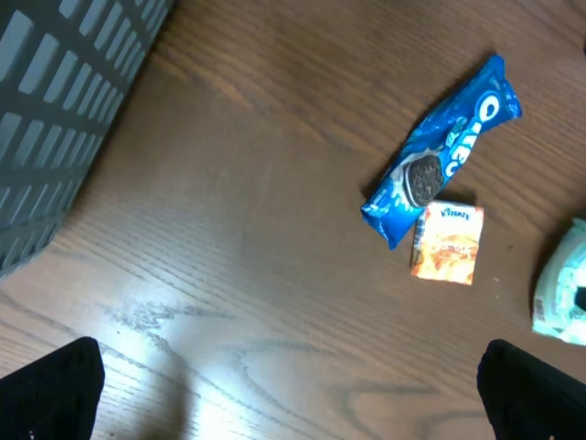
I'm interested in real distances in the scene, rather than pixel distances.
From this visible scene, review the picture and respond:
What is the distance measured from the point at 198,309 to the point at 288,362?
0.10m

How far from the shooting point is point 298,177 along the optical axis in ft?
1.21

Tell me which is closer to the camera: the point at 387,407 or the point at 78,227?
the point at 78,227

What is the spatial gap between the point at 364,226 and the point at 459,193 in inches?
3.98

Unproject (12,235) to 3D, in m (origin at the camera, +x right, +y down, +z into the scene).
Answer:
(-0.172, 0.009, 0.239)

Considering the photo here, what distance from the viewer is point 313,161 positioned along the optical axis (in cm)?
36.9

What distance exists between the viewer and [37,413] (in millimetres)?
75

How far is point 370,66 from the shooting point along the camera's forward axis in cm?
36.7

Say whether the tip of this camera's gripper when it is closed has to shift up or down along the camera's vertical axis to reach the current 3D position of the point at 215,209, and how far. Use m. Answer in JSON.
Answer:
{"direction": "up", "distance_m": 0.043}

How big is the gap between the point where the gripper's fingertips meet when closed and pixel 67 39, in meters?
0.19

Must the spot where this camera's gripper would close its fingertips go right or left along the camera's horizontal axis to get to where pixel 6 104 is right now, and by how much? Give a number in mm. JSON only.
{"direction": "left", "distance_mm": 118}

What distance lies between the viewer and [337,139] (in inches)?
14.56

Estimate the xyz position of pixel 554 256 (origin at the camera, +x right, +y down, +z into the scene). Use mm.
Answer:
(261, 36, 394)

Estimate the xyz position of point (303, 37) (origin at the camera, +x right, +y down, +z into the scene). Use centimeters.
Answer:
(0.9, -16.5, 35.7)

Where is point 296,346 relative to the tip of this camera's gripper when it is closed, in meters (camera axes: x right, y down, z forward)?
(0.005, 0.088, 0.287)

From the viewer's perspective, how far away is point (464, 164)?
1.273 ft

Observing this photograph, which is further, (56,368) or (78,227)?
(78,227)

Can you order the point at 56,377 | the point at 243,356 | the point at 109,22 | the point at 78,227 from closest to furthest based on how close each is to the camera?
1. the point at 56,377
2. the point at 109,22
3. the point at 78,227
4. the point at 243,356

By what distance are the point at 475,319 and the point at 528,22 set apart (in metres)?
0.30

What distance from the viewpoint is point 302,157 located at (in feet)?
1.20

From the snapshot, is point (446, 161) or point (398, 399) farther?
point (398, 399)

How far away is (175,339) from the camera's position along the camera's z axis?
1.202 ft

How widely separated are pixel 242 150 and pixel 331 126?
0.09m

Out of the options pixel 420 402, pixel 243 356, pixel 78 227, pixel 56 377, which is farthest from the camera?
pixel 420 402

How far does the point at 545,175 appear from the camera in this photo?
0.40m

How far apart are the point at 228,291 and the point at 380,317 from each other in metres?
0.15

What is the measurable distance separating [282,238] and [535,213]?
10.19 inches
